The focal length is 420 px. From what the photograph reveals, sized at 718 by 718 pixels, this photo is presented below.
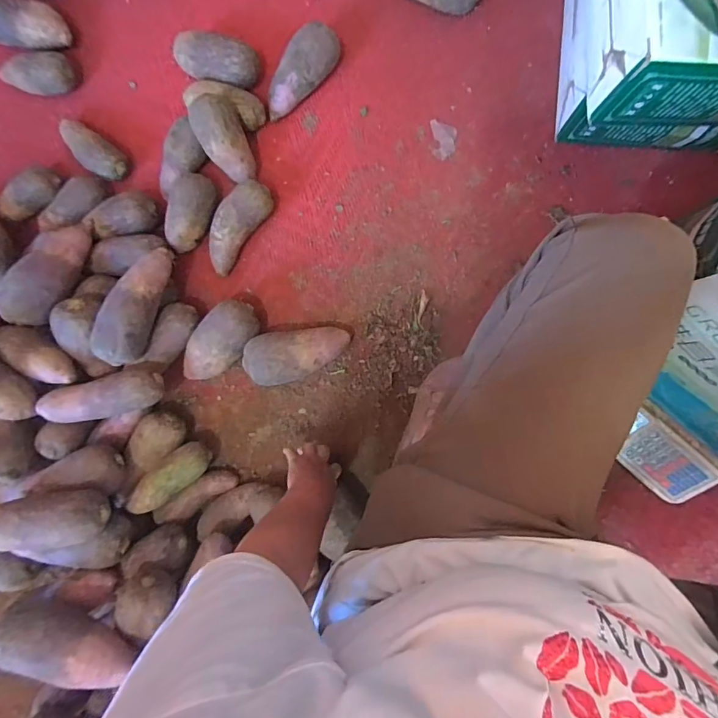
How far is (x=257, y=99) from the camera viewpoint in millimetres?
719

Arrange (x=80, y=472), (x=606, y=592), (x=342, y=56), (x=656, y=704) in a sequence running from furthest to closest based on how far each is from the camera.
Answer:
(x=342, y=56) → (x=80, y=472) → (x=606, y=592) → (x=656, y=704)

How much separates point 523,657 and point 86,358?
0.723m

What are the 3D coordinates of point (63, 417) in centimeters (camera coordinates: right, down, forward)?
(-45.1, 8.7, 68.4)

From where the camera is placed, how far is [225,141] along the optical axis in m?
0.679

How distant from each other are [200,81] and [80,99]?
25.4cm

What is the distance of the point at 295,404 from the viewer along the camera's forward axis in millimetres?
750

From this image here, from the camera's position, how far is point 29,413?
682mm

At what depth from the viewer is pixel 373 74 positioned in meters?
0.728

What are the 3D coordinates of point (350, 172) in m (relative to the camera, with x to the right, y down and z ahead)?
(-0.014, -0.336, 0.743)

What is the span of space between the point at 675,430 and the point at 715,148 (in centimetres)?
47.9

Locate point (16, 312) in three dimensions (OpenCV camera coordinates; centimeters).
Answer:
(-51.2, -7.2, 66.4)

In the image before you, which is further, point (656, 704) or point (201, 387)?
point (201, 387)

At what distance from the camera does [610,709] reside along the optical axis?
197 millimetres

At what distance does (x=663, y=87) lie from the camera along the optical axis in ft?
1.560

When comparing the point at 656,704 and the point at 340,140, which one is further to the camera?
the point at 340,140

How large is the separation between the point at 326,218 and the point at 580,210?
1.469 feet

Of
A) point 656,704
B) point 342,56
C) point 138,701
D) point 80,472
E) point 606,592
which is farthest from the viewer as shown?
point 342,56

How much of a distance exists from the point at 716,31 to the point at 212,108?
0.654 metres

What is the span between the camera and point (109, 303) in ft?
2.133

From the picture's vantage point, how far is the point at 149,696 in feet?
0.583

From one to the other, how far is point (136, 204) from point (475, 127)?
1.953ft

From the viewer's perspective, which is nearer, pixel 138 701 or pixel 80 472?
pixel 138 701
